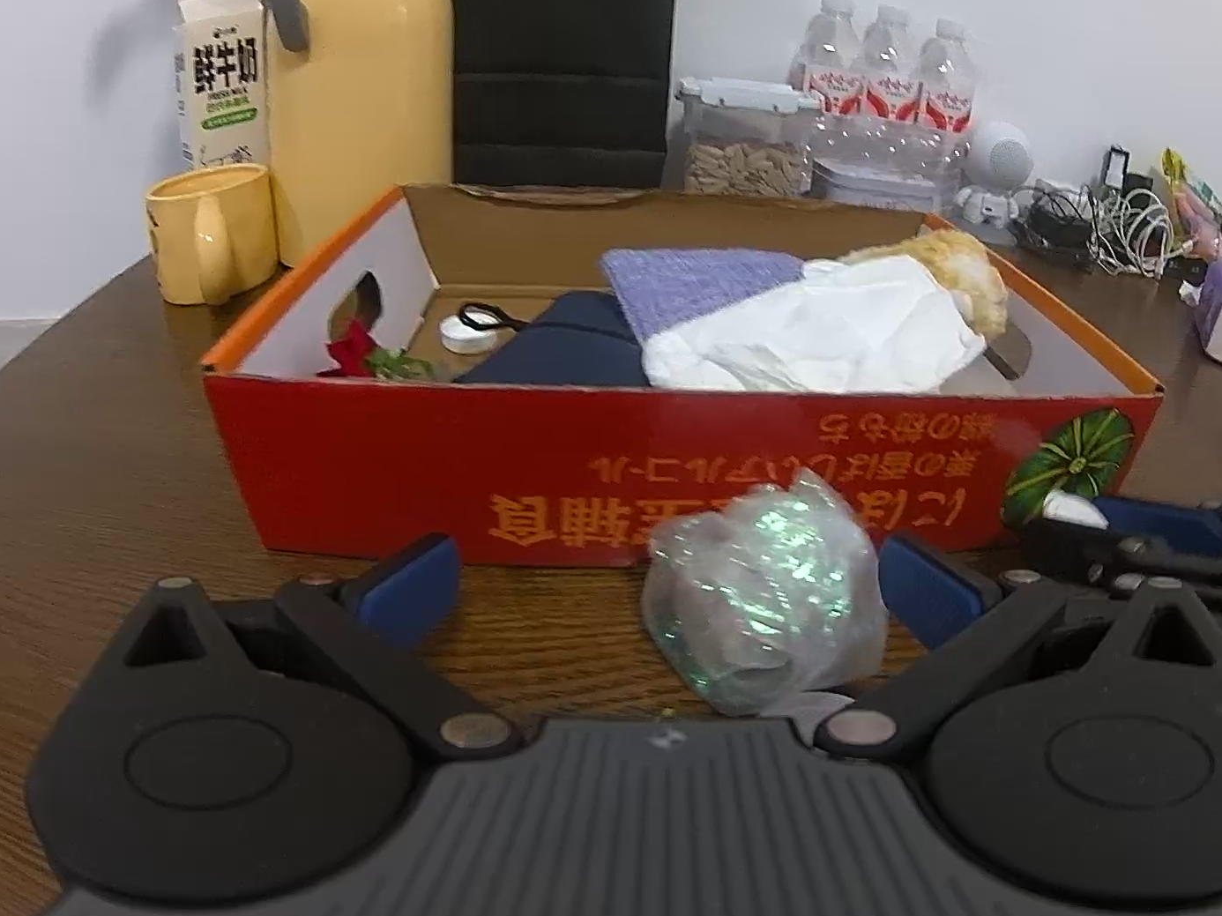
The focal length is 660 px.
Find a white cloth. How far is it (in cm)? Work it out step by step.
Position in the image: (874, 325)
Edges: (679, 324), (966, 324)
Apparent size = 966 - 679 = 287 px
True size: about 10.6 cm
Depth = focal length * true size / apparent size = 660 * 10.6 / 287 = 24.4 cm
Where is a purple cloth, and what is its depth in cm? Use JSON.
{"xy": [663, 290], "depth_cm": 26.1}
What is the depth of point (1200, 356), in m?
0.43
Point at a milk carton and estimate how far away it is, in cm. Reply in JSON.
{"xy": [222, 11], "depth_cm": 37.7}
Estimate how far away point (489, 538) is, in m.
0.19
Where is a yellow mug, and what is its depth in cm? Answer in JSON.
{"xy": [207, 218], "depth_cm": 31.4}
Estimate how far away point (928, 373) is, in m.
0.21
